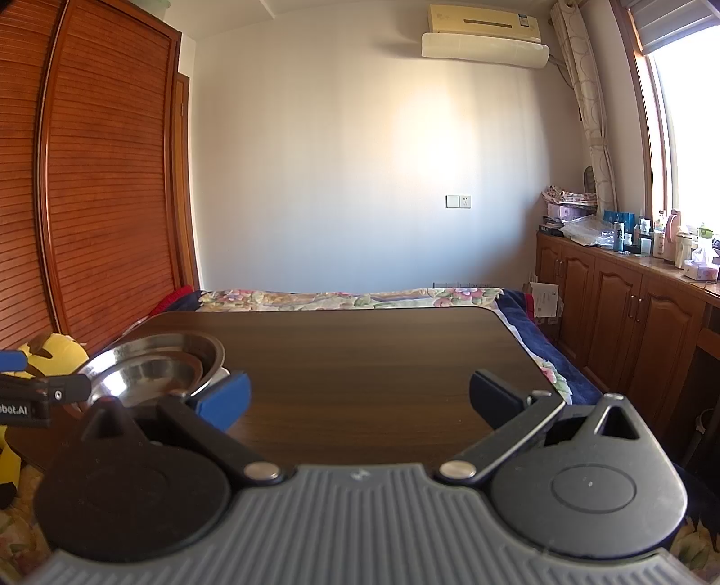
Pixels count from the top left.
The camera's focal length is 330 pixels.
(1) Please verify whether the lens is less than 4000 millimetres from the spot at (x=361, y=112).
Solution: Yes
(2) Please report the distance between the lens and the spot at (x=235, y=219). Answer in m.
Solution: 2.295 metres
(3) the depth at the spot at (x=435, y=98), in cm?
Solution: 194.1 centimetres
